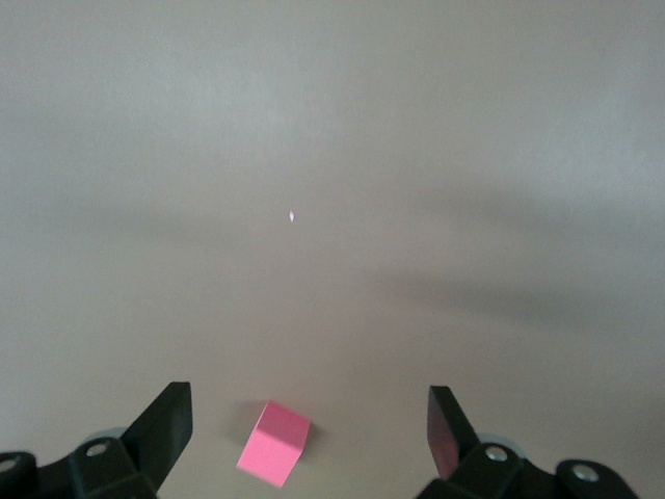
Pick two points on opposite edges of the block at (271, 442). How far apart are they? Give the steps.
Real span: about 6.2 cm
Edges: (251, 432), (299, 456)
Span in pixels = sqrt((299 - 251)^2 + (456 - 432)^2) = 54 px
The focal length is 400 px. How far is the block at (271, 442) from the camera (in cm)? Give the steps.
Depth = focal length * real span / span in pixels = 400 * 6.2 / 54 = 45.9 cm
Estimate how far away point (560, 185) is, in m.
0.420
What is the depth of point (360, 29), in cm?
40.1
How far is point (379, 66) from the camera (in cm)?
40.8
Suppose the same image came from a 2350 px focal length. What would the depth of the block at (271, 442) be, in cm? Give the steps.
Depth = focal length * real span / span in pixels = 2350 * 6.2 / 54 = 269.8 cm
